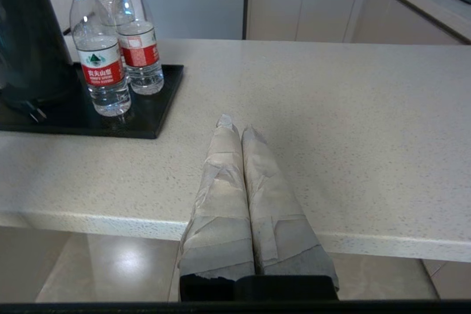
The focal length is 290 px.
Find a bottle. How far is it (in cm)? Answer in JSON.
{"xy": [97, 44], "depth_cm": 41.4}
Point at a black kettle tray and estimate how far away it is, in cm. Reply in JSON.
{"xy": [73, 117], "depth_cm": 49.0}
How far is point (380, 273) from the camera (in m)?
1.144
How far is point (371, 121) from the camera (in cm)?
48.3
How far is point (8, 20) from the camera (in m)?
0.429
